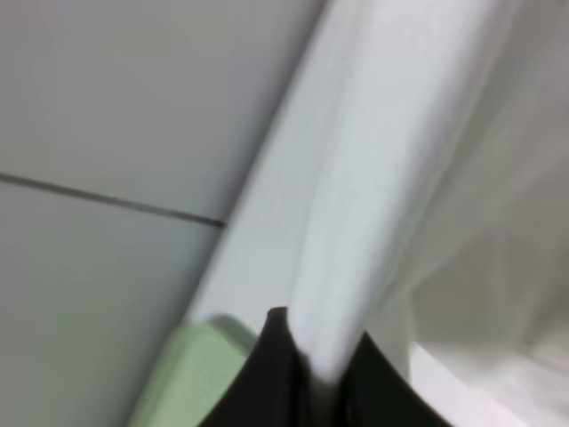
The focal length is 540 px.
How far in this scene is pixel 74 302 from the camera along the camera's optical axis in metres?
0.327

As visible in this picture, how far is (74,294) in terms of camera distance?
0.323m

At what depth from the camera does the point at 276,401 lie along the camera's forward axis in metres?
0.085

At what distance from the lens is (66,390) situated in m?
0.369

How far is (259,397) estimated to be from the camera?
8.6 centimetres

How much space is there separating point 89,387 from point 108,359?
25mm

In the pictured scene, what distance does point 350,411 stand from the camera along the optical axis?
85 mm

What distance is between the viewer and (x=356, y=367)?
94mm

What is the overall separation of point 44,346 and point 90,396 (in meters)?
0.072

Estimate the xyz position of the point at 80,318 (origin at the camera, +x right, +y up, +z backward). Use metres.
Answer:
(-0.130, -0.063, -0.338)

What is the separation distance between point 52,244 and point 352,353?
0.240 metres

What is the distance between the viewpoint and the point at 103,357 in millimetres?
373

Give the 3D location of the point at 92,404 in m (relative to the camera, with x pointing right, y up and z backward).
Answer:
(-0.142, -0.134, -0.391)

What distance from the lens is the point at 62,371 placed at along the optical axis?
355 millimetres

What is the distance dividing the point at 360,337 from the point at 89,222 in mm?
233

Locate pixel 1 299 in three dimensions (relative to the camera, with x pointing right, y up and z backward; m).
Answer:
(-0.155, -0.044, -0.293)
